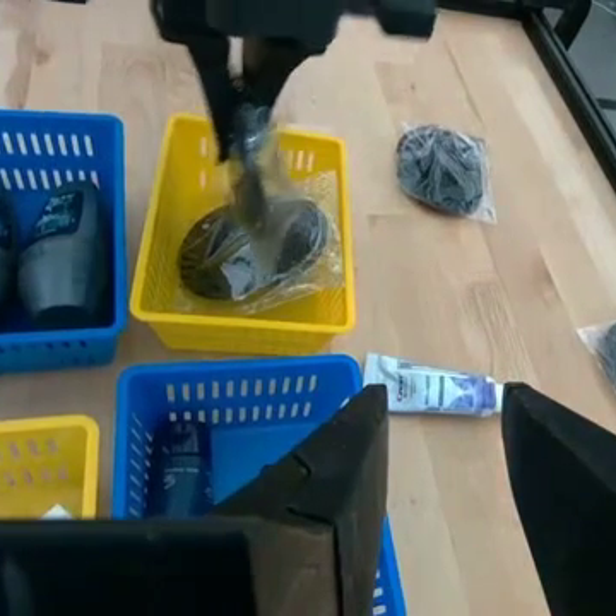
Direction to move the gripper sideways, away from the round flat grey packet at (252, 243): right.
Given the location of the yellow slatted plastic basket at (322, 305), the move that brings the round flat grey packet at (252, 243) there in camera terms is 0.04 meters right, 0.04 meters down and 0.00 meters forward.
